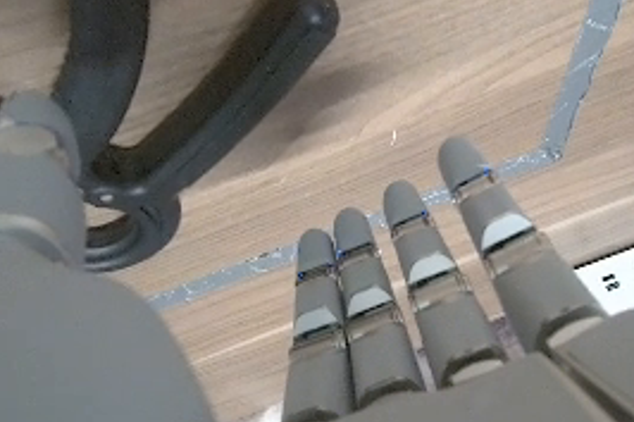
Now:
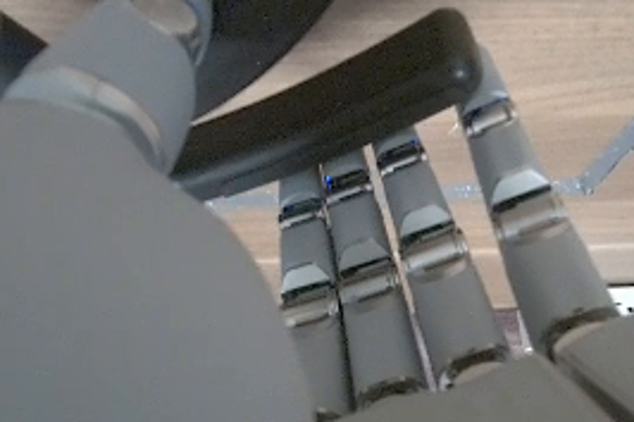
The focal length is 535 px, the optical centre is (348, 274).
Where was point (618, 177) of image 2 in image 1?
[581, 133]
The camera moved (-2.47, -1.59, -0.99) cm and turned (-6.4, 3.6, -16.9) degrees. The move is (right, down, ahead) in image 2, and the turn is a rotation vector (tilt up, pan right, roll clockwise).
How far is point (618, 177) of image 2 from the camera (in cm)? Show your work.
In image 1: (581, 133)
Lens distortion: small, but non-square pixels can throw off triangulation
Depth by eye ≈ 31.7 cm
